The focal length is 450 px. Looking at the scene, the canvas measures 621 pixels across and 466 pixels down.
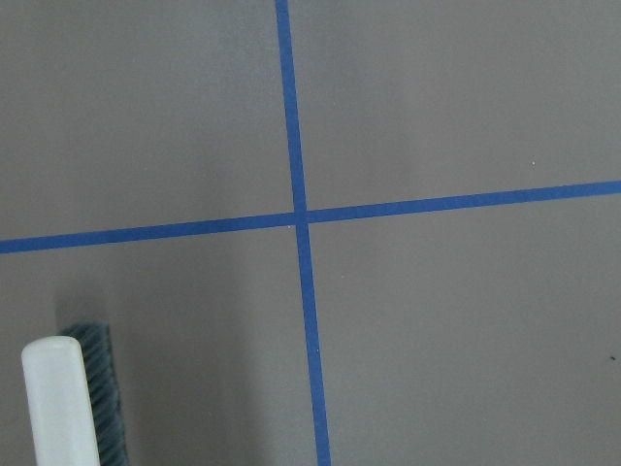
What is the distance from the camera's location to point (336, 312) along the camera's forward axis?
1.131 feet

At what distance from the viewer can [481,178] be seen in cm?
35.0

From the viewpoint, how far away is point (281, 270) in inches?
13.59

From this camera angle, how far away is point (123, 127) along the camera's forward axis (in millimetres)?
346

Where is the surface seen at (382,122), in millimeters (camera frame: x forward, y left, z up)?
(349, -55, 85)

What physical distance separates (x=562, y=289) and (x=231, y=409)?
0.27m

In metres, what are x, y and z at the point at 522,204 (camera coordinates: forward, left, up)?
(0.349, -0.164, 0.021)

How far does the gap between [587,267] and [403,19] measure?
0.24m

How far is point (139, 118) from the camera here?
1.136ft

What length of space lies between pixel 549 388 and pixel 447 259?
12.7 cm

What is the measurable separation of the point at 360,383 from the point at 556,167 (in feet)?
0.75

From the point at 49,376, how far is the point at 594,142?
0.43m

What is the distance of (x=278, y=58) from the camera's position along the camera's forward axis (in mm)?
349

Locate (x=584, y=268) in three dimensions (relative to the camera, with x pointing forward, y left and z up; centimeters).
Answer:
(34.9, -21.3, -2.9)

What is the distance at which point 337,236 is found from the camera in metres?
0.35

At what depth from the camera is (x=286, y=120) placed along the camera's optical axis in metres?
0.35

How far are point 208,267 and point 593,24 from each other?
14.13 inches

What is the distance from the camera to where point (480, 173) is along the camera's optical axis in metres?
0.35
